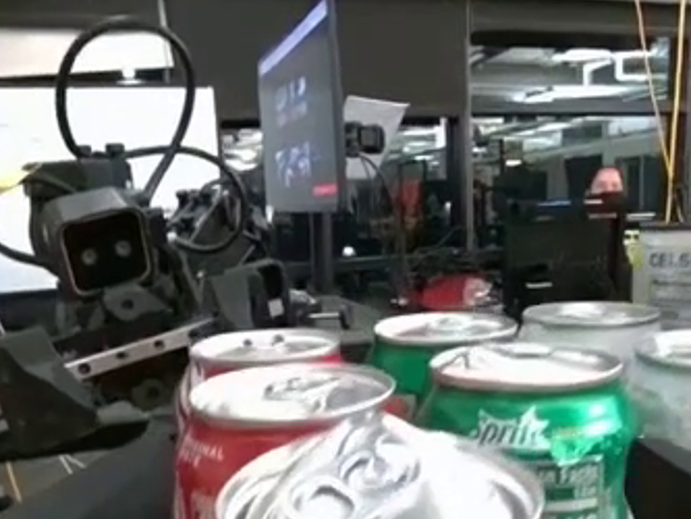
(1) Should the green can at (528, 397) go left or right if it is to be horizontally centred in this photo?
Solution: left
(2) If the red Coke can at (237, 349) moves to the left, does it get farther from the gripper?
Solution: yes
(3) Will moving the gripper forward by 3 in overshoot the red Coke can at (237, 349) at the fingertips?
Solution: no
(4) If the gripper moves 1 in forward, will its fingertips undershoot the green can at (528, 397)?
Solution: yes
